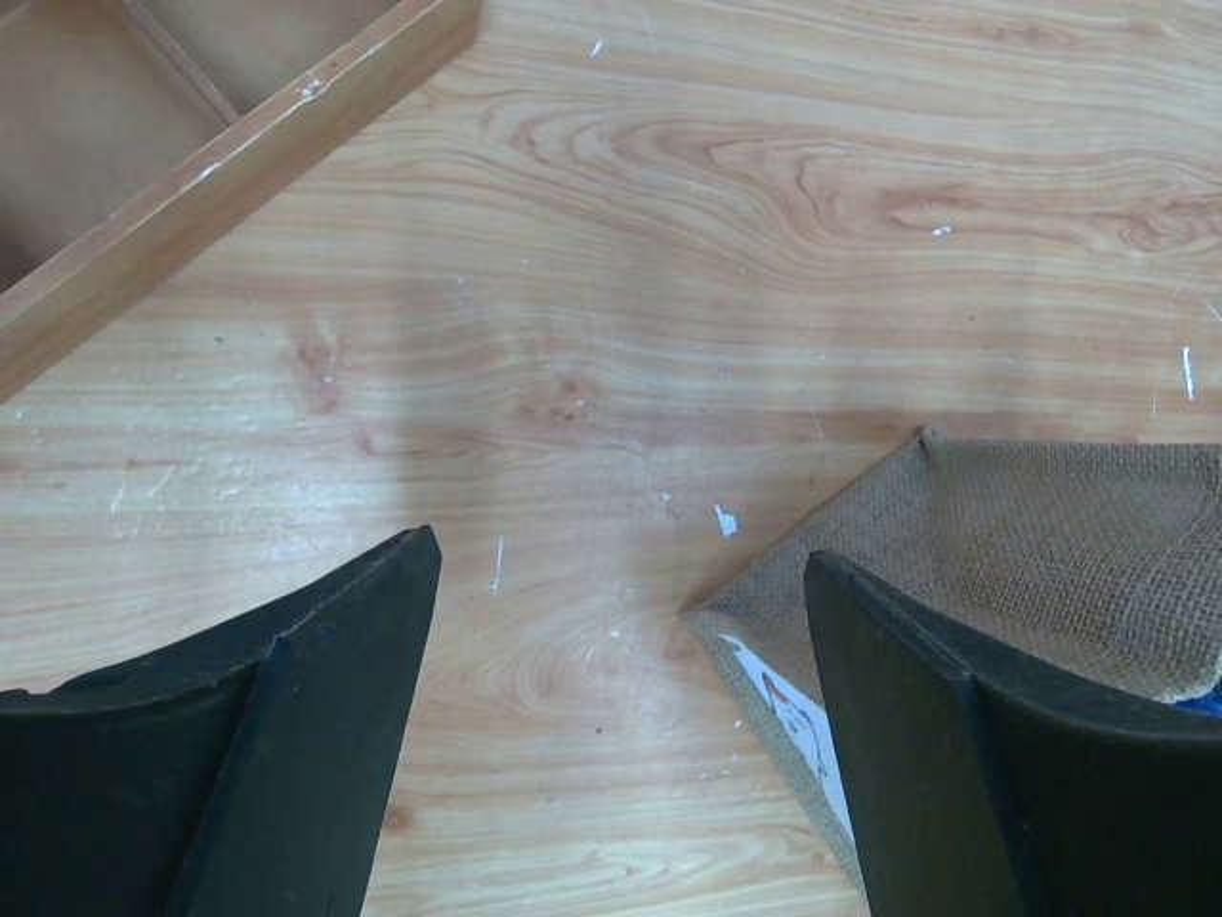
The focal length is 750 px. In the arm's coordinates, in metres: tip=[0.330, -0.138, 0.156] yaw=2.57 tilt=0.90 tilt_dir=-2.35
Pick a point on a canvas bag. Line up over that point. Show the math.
Canvas bag: pixel (1041, 554)
Going straight down, the gripper lands at: (532, 511)
Gap right in the picture ≈ 0.148 m
Gap up in the picture ≈ -0.007 m
Picture right, in the arm's axes = (cos(yaw), sin(yaw)) = (cos(2.57), sin(2.57)) = (-0.841, 0.541)
Picture up, in the arm's axes = (-sin(yaw), cos(yaw)) = (-0.541, -0.841)
Move = gap right × picture right + gap up × picture up = 0.148 × (-0.841, 0.541) + (-0.007) × (-0.541, -0.841) = (-0.121, 0.086) m
New position = tip + move = (0.330, -0.138) + (-0.121, 0.086) = (0.209, -0.052) m
Distance to move = √((-0.121)² + 0.086²) = 0.148 m
Lined up already (within 0.02 m)? 0.148 ≥ 0.02, so no
